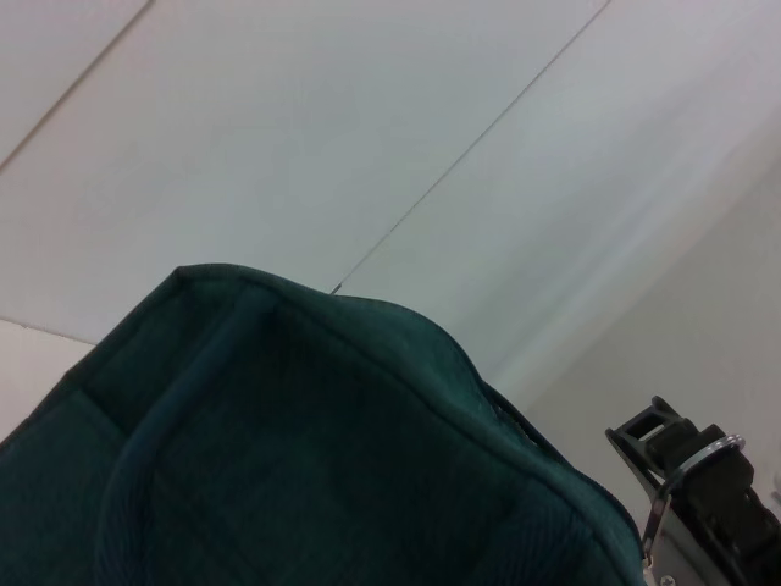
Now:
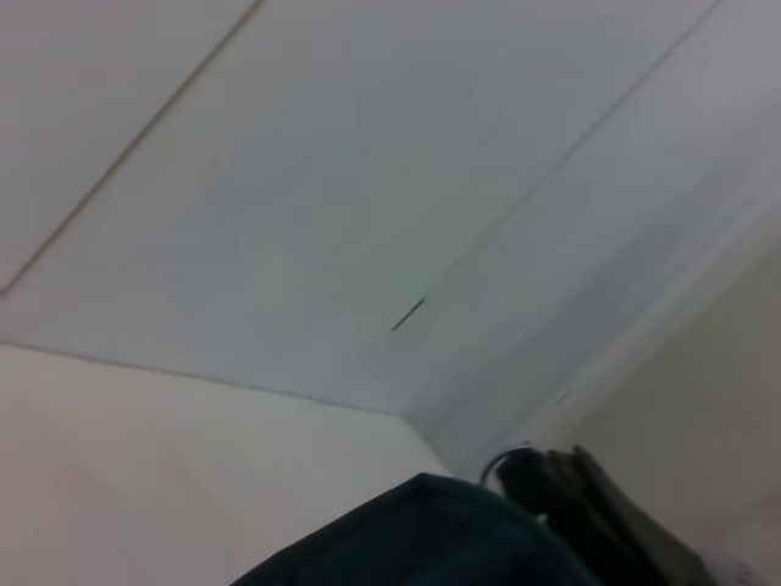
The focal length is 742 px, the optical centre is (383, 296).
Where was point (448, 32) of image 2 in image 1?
[346, 18]
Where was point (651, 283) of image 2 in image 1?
[561, 283]
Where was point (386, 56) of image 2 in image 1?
[289, 37]
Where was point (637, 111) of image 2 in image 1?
[529, 108]
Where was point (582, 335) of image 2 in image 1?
[500, 332]
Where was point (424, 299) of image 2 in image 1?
[342, 283]
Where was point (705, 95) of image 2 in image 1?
[592, 98]
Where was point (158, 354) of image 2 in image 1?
[81, 321]
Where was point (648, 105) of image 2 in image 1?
[539, 103]
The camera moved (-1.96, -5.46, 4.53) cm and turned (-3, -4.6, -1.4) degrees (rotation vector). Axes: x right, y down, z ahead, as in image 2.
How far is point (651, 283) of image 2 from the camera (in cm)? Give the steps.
Match in image 1: (561, 283)
Lens distortion: small
Corrected for the turn = (561, 283) rotated by (3, 4.6, 1.4) degrees = (627, 249)
Parallax in y = 249 - 283 = -34 px
Pixels from centre = 249 - 296 = -47 px
Depth = (focal length * move down - pixels from centre * move ahead) / parallax = (742 * (-5.46) - (-47) * 4.53) / (-34) = (-4051.32 - (-212.91)) / (-34) = -3838.41 / (-34) = 112.9 cm
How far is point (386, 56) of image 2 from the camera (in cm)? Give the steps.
Match in image 1: (289, 37)
Lens distortion: small
Corrected for the turn = (289, 37) rotated by (3, 4.6, 1.4) degrees = (355, -7)
Parallax in y = -7 - 56 = -63 px
Pixels from centre = -7 - 296 = -303 px
Depth = (focal length * move down - pixels from centre * move ahead) / parallax = (742 * (-5.46) - (-303) * 4.53) / (-63) = (-4051.32 - (-1372.59)) / (-63) = -2678.73 / (-63) = 42.5 cm
